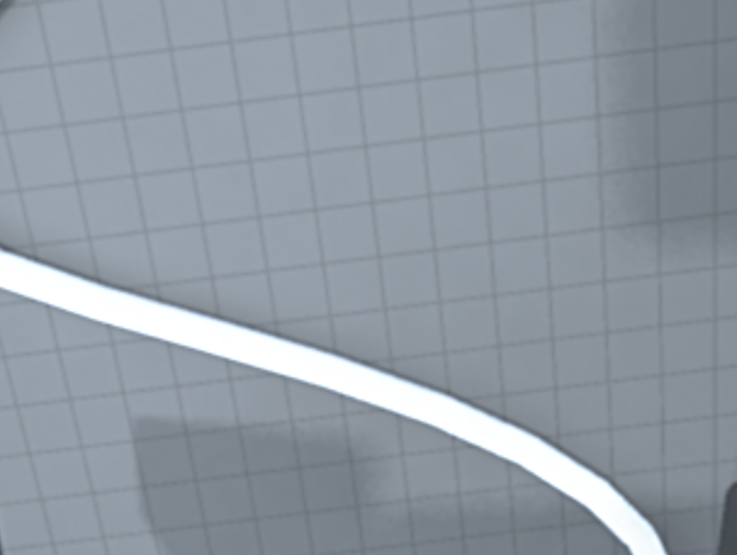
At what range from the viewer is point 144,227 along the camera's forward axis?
0.464 ft

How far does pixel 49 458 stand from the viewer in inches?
6.01

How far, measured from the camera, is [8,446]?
0.497ft

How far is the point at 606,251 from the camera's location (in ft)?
0.48

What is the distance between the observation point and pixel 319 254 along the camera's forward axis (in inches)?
5.66

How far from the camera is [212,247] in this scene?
143 millimetres

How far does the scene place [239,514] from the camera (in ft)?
0.52
